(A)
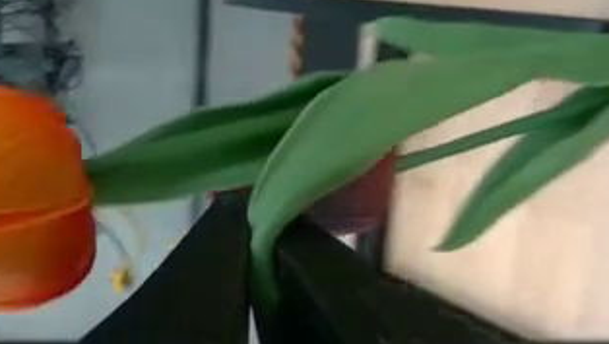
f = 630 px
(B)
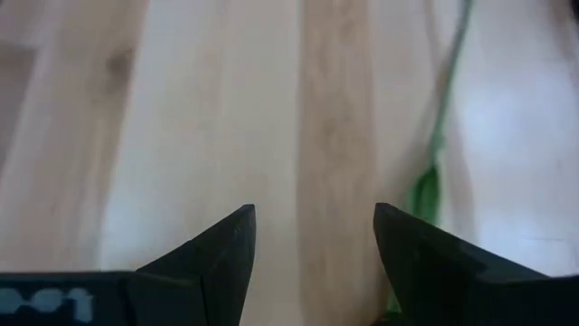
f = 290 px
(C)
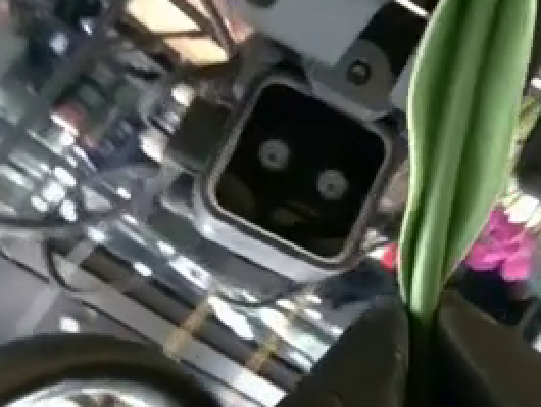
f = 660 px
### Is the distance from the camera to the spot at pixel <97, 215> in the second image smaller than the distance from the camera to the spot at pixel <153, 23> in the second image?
Yes

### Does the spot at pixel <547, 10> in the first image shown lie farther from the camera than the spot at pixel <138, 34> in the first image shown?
No

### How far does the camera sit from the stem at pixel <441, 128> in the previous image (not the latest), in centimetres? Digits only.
18.2

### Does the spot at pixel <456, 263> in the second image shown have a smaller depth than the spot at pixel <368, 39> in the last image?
Yes

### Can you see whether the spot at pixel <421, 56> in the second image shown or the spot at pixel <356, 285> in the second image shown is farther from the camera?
spot at pixel <421, 56> in the second image shown

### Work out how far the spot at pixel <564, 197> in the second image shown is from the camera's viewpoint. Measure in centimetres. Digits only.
18.9

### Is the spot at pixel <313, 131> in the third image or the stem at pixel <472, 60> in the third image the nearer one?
stem at pixel <472, 60> in the third image

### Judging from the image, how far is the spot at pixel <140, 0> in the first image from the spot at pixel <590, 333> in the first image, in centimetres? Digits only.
216.6

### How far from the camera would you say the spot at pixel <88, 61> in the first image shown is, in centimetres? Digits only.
266.5

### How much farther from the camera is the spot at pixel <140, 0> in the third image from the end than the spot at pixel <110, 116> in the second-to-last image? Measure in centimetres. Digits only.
215.4

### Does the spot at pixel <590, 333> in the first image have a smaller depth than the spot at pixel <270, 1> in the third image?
No

